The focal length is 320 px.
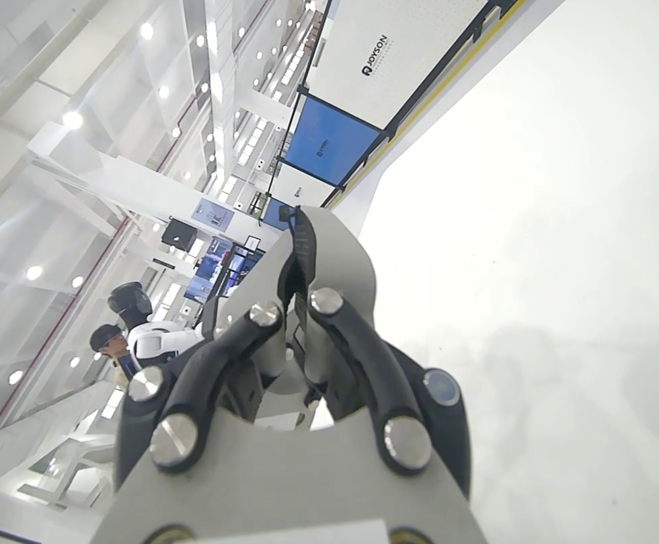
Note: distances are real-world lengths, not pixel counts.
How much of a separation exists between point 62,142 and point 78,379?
5632 millimetres

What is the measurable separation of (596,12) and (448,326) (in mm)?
311

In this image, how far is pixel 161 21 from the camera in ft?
15.081

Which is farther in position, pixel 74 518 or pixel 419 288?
pixel 74 518

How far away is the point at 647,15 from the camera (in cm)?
22.0

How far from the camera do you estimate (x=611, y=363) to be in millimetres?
179

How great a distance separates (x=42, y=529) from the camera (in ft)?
17.870

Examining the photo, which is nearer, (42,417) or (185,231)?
(185,231)

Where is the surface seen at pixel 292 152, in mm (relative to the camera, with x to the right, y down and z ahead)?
(-474, -1613, 3870)

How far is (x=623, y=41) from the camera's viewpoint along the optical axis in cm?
23.2

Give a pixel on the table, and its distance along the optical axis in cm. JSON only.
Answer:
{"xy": [538, 232], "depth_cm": 24.7}

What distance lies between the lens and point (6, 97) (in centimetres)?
338.6

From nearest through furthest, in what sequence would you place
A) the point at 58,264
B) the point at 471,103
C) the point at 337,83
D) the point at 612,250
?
the point at 612,250
the point at 471,103
the point at 337,83
the point at 58,264

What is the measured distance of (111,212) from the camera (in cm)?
591.6

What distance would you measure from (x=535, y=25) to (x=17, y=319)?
308.05 inches

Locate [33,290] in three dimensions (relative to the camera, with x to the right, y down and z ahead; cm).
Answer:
(-538.0, 34.5, 507.5)

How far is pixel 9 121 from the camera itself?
350.0cm

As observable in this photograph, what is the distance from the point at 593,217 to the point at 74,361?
8.997 m
